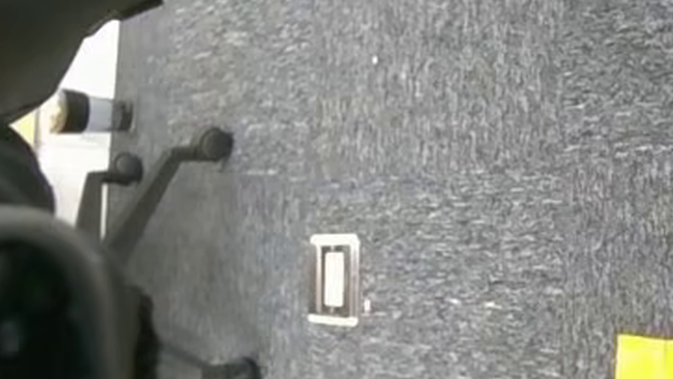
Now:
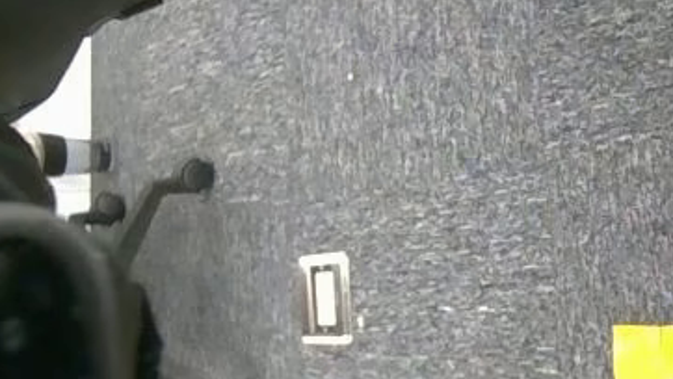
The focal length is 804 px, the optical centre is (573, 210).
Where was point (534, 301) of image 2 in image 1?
[541, 303]
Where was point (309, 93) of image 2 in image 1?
[333, 73]
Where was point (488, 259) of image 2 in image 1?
[498, 255]
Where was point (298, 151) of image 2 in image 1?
[317, 129]
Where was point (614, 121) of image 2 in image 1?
[636, 130]
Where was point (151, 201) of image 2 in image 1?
[168, 167]
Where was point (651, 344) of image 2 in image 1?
[655, 357]
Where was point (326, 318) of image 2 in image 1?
[333, 298]
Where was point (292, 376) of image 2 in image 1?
[296, 352]
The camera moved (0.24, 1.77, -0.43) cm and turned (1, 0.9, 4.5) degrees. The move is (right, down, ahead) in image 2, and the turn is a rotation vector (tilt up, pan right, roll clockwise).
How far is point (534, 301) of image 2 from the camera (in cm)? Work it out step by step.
Same point in image 1: (541, 303)
Lens distortion: small
Corrected for the turn = (541, 303) rotated by (-1, -0.9, -4.5) degrees = (536, 320)
Disparity in y = 320 - 301 = 19 px
Pixels from centre = 320 - 210 = 110 px
Depth = (focal length × move down - pixels from centre × move ahead) / disparity = (804 × 1.77 - 110 × (-0.43)) / 19 = (1423.08 - (-47.3)) / 19 = 1470.38 / 19 = 77.4 cm
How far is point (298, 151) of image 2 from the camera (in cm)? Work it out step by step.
Same point in image 1: (317, 129)
Lens distortion: small
Corrected for the turn = (317, 129) rotated by (-1, -0.9, -4.5) degrees = (298, 164)
Disparity in y = 164 - 151 = 13 px
Pixels from centre = 164 - 210 = -46 px
Depth = (focal length × move down - pixels from centre × move ahead) / disparity = (804 × 1.77 - (-46) × (-0.43)) / 13 = (1423.08 - 19.78) / 13 = 1403.3 / 13 = 107.9 cm
